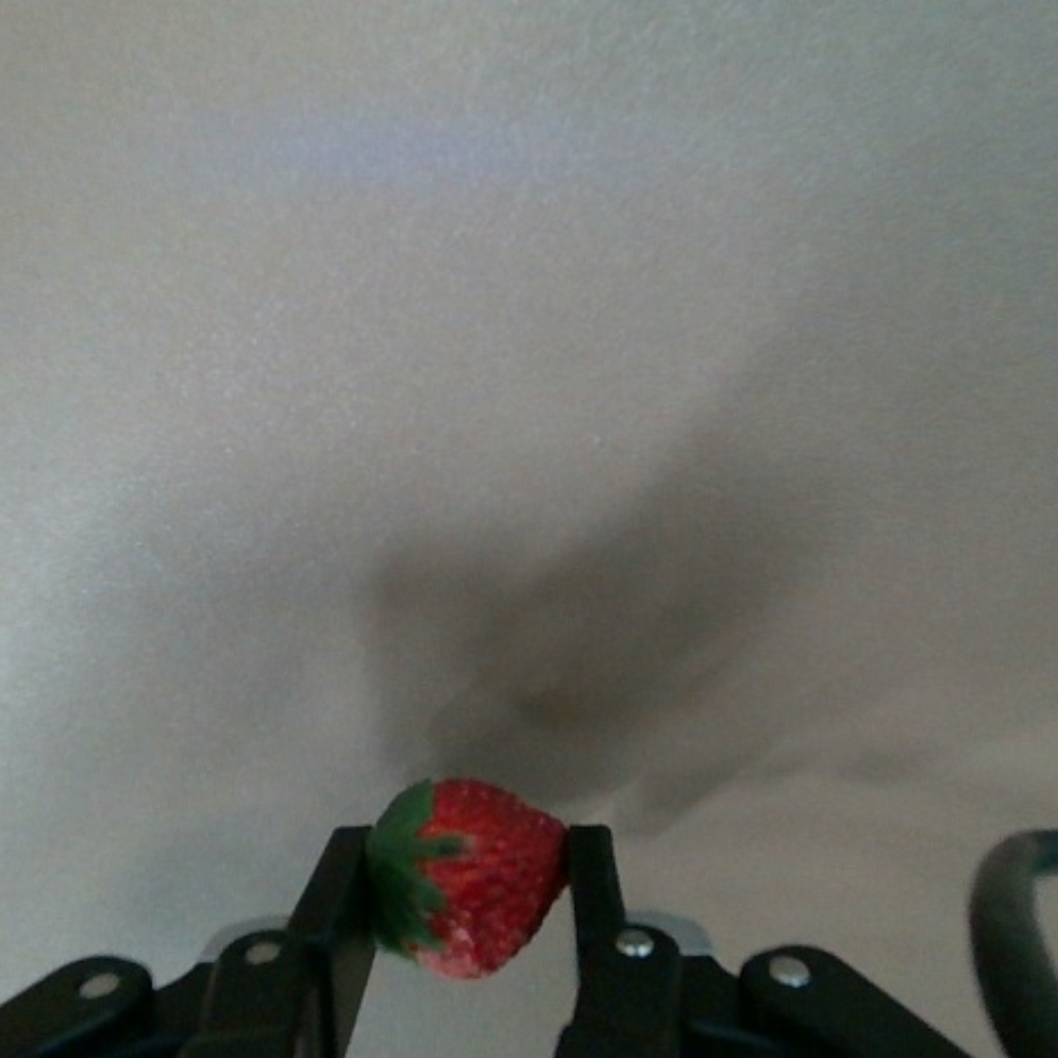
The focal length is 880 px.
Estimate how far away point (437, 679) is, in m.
0.166
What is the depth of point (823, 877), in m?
0.177
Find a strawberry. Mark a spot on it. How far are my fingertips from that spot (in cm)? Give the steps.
Where the fingertips would meet: at (472, 868), depth ≈ 16.4 cm
Strawberry: at (466, 861), depth ≈ 13.7 cm
Ahead = object depth − fingertip depth = 13.7 − 16.4 = -2.7 cm
Right of the fingertips ≈ 0.1 cm
Down from the fingertips ≈ -1.1 cm
Distance = √(ahead² + right² + down²) = √((-2.7)² + 0.1² + (-1.1)²) = 2.9 cm
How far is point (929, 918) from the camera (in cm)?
17.9
